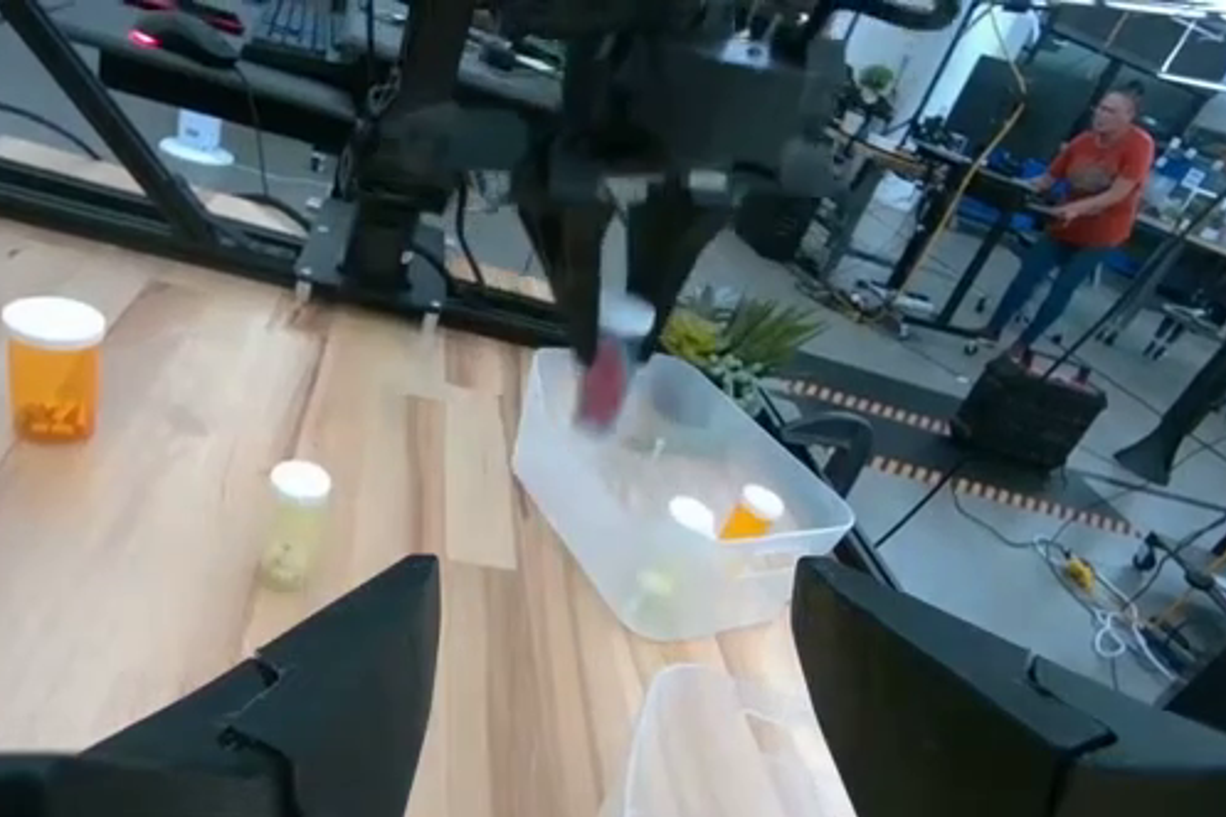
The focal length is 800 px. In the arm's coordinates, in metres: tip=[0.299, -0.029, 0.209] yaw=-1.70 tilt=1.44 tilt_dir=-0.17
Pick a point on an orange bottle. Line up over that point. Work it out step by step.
Orange bottle: pixel (50, 366)
Going straight down, the gripper lands: below the image
Error right in the image: about -0.223 m
Error up in the image: about 0.277 m
Image right, in the arm's axes = (cos(yaw), sin(yaw)) = (cos(-1.70), sin(-1.70)) = (-0.129, -0.992)
Image up, in the arm's axes = (-sin(yaw), cos(yaw)) = (0.992, -0.129)
Move = error right * image right + error up * image up = -0.223 * (-0.129, -0.992) + 0.277 * (0.992, -0.129) = (0.304, 0.185) m
Target = tip + move = (0.299, -0.029) + (0.304, 0.185) = (0.603, 0.156) m
Length of the move = sqrt(0.304^2 + 0.185^2) = 0.356 m
Lined up to begin with (within 0.02 m)? 0.356 >= 0.02, so no
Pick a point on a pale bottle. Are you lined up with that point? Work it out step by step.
Pale bottle: pixel (294, 517)
Going straight down, the gripper lands: below the image
Error right in the image: about -0.083 m
Error up in the image: about 0.216 m
Image right, in the arm's axes = (cos(yaw), sin(yaw)) = (cos(-1.70), sin(-1.70)) = (-0.129, -0.992)
Image up, in the arm's axes = (-sin(yaw), cos(yaw)) = (0.992, -0.129)
Move = error right * image right + error up * image up = -0.083 * (-0.129, -0.992) + 0.216 * (0.992, -0.129) = (0.225, 0.054) m
Target = tip + move = (0.299, -0.029) + (0.225, 0.054) = (0.524, 0.025) m
Length of the move = sqrt(0.225^2 + 0.054^2) = 0.231 m
Lined up (within 0.02 m)? 0.231 >= 0.02, so no
